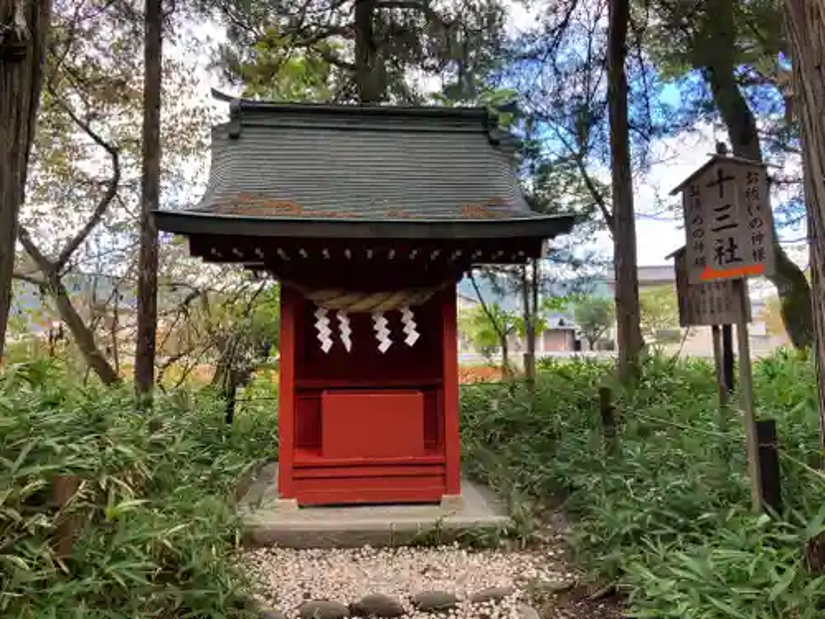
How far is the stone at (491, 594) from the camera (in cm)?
333.9
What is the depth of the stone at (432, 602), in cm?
327.0
